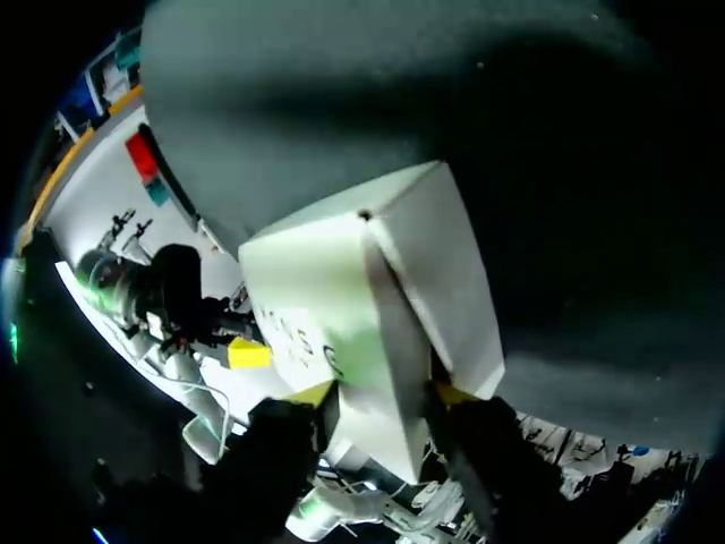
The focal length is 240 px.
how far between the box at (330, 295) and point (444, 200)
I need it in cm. 5.2cm
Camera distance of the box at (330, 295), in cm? 8.5cm
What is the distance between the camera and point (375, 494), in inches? 29.1in
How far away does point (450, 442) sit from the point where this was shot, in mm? 61mm
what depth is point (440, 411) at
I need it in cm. 7.5cm
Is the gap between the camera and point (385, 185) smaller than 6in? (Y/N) Y
